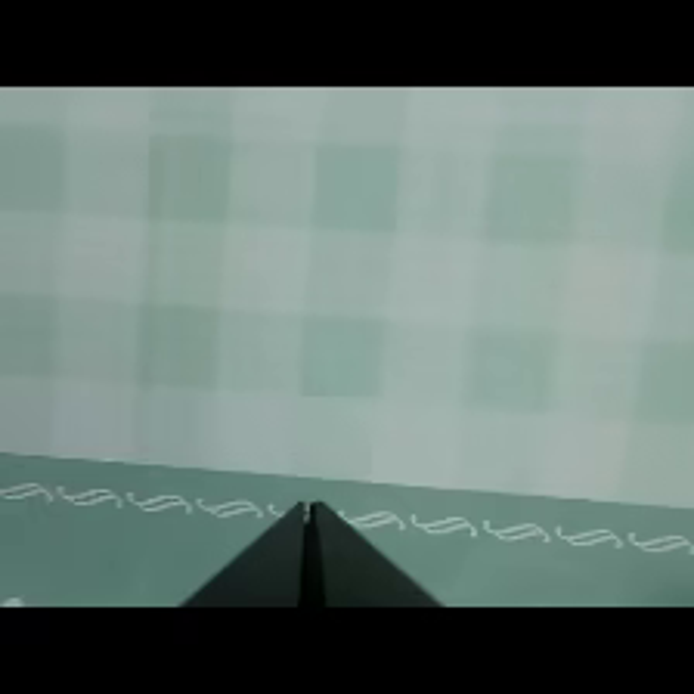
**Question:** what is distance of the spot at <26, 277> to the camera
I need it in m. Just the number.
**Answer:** 0.362

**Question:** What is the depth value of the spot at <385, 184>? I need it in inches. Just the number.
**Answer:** 13.6

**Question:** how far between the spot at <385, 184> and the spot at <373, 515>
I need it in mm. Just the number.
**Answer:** 167

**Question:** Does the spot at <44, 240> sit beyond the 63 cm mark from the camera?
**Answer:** no

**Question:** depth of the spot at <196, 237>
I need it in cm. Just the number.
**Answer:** 35.4

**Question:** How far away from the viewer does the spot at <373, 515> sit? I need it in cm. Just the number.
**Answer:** 36.7

